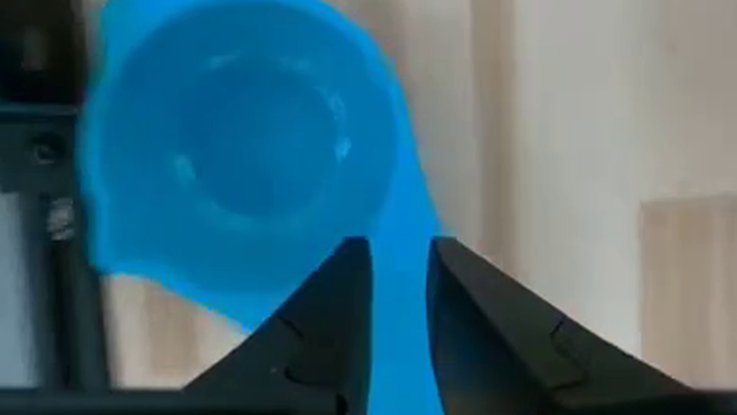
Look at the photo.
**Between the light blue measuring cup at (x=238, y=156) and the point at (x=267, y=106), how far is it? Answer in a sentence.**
Going straight from the point at (x=267, y=106) to the light blue measuring cup at (x=238, y=156) covers 1.5 cm.

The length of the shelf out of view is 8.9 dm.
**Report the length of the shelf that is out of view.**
8.9 dm

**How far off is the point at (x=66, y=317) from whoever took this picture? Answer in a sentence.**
The range from the camera to the point at (x=66, y=317) is 16.3 cm.

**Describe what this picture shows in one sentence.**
A blurry view from above shows a blue, rounded, bowl-like object on a light wood-grain surface, with two dark gripper fingers at the bottom and a dark object along the left edge.

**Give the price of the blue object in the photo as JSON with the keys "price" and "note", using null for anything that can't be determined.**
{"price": null, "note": "The price can't be told from the photo."}

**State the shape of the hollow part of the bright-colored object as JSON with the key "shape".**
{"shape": "round"}

